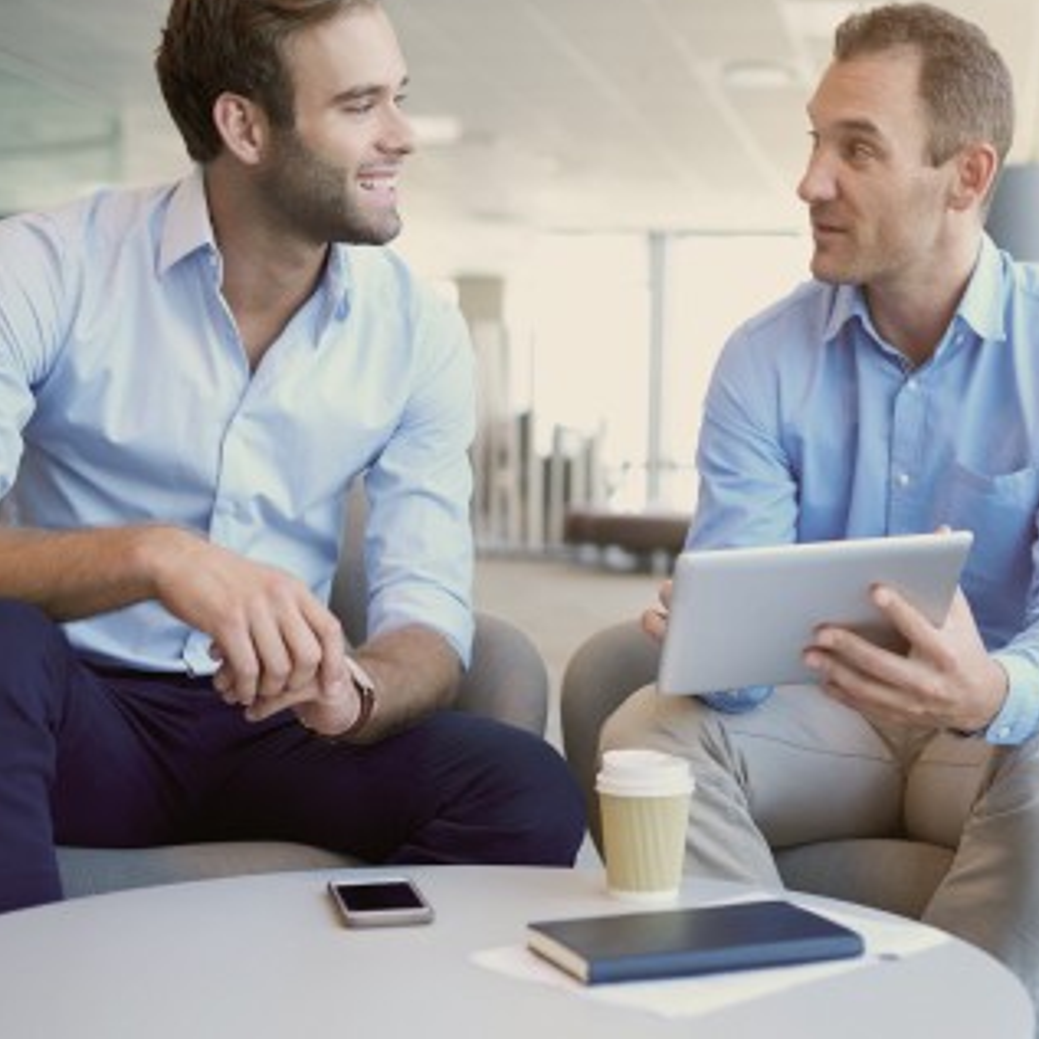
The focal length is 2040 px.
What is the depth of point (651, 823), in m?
1.346
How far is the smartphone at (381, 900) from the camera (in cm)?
127.9
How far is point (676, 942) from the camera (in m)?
1.187
